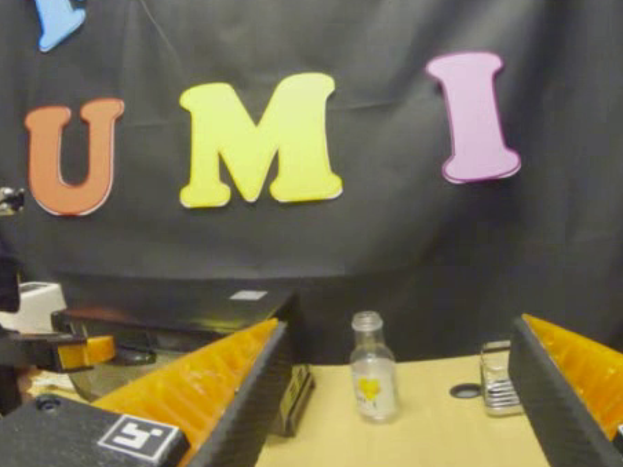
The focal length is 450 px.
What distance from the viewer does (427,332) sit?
2.784 ft

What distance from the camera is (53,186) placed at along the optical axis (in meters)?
0.955

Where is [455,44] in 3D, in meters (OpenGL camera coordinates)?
(0.284, 0.429, -0.783)

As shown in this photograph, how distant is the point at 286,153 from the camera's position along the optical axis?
0.867 metres

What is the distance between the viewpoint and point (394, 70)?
810 mm

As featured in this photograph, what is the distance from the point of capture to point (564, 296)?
781 mm

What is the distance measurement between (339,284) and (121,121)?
624 millimetres

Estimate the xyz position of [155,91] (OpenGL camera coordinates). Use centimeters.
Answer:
(-36.0, 33.6, -89.8)

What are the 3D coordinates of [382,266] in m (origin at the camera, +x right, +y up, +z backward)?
(0.135, -0.074, -0.850)

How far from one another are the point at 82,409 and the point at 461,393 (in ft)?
2.217

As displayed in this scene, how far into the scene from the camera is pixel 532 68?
0.742 metres

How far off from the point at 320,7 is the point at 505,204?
1.983 ft

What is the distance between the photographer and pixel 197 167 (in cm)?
89.8

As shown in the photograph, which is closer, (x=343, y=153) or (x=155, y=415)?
(x=155, y=415)

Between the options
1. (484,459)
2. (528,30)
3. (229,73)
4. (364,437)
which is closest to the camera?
(484,459)

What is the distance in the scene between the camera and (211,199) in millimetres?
900

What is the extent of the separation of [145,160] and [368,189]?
1.603 feet

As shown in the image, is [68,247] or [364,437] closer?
[364,437]

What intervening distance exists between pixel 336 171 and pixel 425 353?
1.482 ft

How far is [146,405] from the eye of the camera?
0.104m

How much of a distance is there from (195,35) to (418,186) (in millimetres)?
616

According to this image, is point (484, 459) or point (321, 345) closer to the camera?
point (484, 459)

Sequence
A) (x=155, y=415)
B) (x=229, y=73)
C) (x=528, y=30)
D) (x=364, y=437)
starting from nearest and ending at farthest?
(x=155, y=415) < (x=364, y=437) < (x=528, y=30) < (x=229, y=73)
